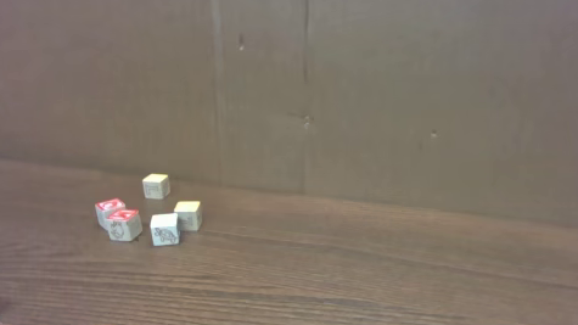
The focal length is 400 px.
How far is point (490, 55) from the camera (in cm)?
51.5
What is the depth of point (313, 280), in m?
0.437
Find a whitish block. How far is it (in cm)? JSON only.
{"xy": [166, 231], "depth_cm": 48.4}
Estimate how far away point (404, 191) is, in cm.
61.8
